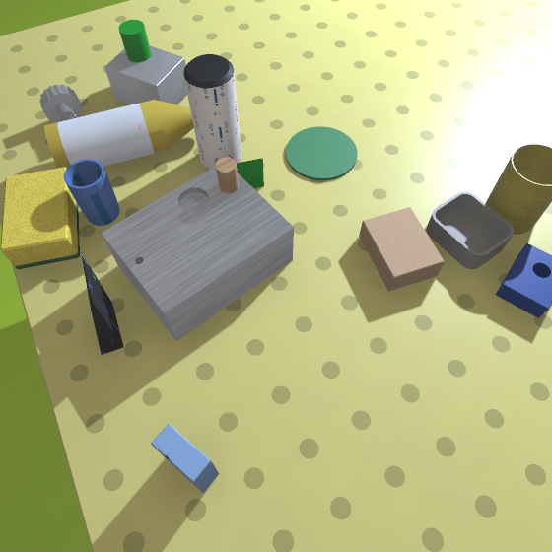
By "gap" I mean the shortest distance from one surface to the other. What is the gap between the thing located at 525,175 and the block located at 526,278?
0.027 m

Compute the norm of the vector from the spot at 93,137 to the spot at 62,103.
0.109 m

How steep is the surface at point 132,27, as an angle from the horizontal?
0°

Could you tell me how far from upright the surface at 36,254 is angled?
0°

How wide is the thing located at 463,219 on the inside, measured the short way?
0.057 m

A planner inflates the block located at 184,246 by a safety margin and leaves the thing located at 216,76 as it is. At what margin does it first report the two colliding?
0.039 m

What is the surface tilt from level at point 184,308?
90°

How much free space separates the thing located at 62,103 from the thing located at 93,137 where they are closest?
0.006 m

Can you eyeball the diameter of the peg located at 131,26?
0.032 m

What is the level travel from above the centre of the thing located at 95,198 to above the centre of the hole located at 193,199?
0.125 m

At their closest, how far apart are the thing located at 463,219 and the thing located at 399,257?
0.018 m

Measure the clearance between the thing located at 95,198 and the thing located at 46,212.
0.007 m

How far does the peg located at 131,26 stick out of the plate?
0.040 m

